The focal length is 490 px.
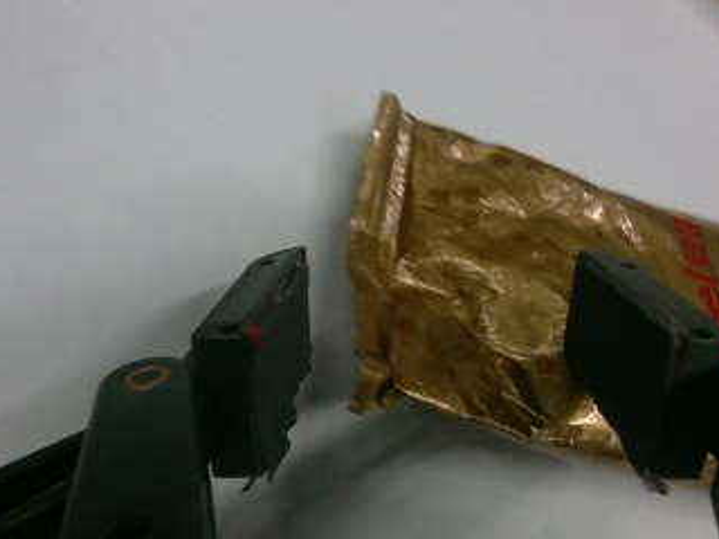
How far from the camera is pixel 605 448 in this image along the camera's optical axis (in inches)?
3.41

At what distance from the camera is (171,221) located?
12.6 centimetres

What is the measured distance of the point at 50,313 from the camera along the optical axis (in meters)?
0.110

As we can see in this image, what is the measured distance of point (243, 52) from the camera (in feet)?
0.525

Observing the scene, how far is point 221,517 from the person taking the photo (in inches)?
3.85

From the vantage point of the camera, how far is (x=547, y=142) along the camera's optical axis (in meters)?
0.172

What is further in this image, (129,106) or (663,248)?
(129,106)

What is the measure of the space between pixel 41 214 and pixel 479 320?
105 millimetres

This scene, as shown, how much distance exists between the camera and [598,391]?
82 millimetres

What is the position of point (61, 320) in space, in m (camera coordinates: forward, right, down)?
(0.110, -0.064, 0.011)

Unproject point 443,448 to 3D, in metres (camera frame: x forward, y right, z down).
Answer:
(0.113, 0.020, 0.042)

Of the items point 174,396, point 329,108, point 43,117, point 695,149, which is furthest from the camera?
point 695,149

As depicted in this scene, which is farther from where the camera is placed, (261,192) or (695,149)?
(695,149)

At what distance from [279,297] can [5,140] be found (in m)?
0.095

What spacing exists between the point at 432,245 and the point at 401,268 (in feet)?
0.034

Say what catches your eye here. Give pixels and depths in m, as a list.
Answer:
- packet (481, 279): 0.111 m

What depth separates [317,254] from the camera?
130 millimetres

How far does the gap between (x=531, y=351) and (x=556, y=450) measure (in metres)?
0.019
